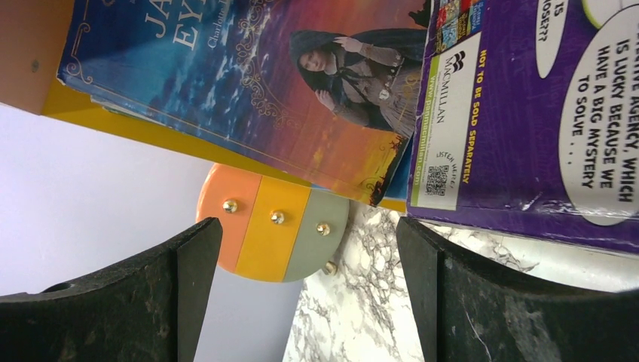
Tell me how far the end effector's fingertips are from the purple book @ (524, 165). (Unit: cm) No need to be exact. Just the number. 9
